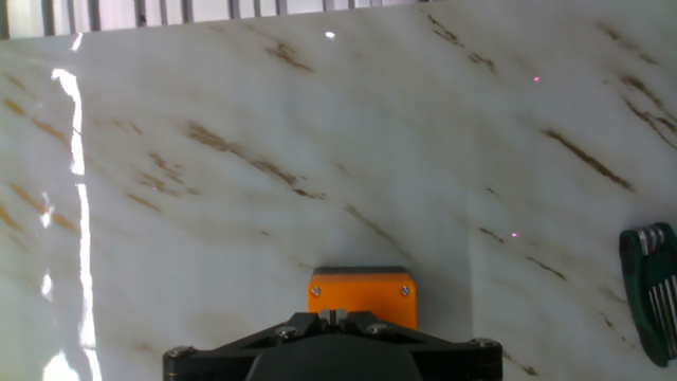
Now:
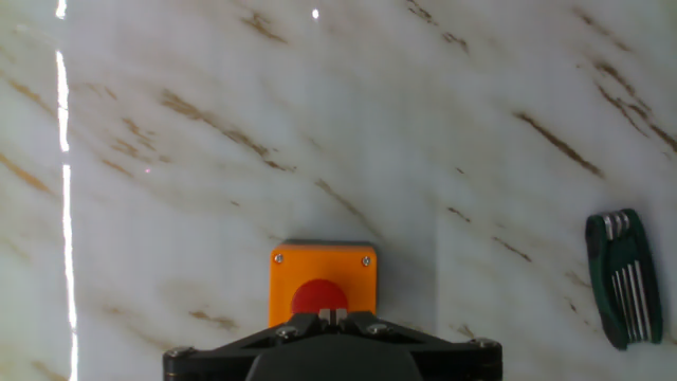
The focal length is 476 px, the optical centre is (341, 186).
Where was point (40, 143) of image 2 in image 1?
[64, 180]
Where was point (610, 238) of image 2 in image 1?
[646, 253]
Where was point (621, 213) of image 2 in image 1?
[655, 227]
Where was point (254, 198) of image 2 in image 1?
[283, 227]
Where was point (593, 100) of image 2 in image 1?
[622, 114]
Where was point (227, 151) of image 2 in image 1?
[255, 181]
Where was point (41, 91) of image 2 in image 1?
[63, 128]
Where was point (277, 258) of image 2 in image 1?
[314, 291]
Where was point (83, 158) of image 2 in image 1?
[107, 193]
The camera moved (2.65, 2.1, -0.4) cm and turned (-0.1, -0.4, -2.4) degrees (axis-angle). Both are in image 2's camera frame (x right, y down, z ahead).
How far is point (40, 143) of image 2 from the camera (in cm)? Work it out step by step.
Match in image 1: (64, 180)
Lens distortion: small
Corrected for the turn = (64, 180) rotated by (0.1, 0.4, 2.4) degrees = (69, 168)
Parallax in x = 69 − 40 = 29 px
Pixels from centre = 69 − 341 = -272 px
Depth = (focal length × move right − pixels from centre × move ahead) / parallax = (476 × 2.65 − (-272) × (-0.4)) / 29 = (1261.4 − 108.8) / 29 = 1152.6 / 29 = 39.7 cm
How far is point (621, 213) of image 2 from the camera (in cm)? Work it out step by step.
Match in image 1: (655, 227)
Lens distortion: small
Corrected for the turn = (655, 227) rotated by (0.1, 0.4, 2.4) degrees = (658, 240)
Parallax in x = 658 − 621 = 37 px
Pixels from centre = 658 − 341 = 317 px
Depth = (focal length × move right − pixels from centre × move ahead) / parallax = (476 × 2.65 − 317 × (-0.4)) / 37 = (1261.4 − (-126.8)) / 37 = 1388.2 / 37 = 37.5 cm
